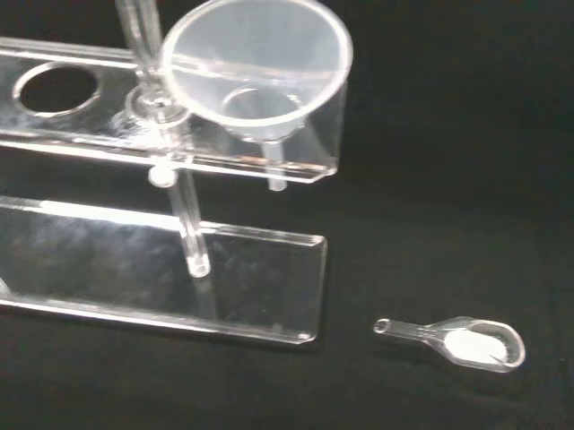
Prompt: Give an estimate of the distance between the stand at column 161, row 273 and the funnel at column 256, row 67. (in centimeters) Roughly is fine.
Response: It comes to 21 centimetres.

Prompt: Work out how far the funnel at column 256, row 67 is from the camera's viewpoint. (in centimeters) Roughly is fine.
Response: Maybe 29 centimetres.

Prompt: Measure the straight-line distance from the spot at column 82, row 278 to the spot at column 461, row 370. (in centimeters) Roughly is fine.
Response: I'd say 30 centimetres.

Prompt: From where the camera is, is the spot at column 82, row 278 the more distant one compared to the spot at column 13, row 99? Answer yes or no.
Response: Yes.

Prompt: How far off is the stand at column 161, row 273 from whoever took this picture, in centimeters? Roughly is fine.
Response: Looks like 44 centimetres.

Prompt: the depth at the spot at column 445, row 25, in centimeters? Roughly is fine.
Response: The camera is 66 centimetres from the spot at column 445, row 25.

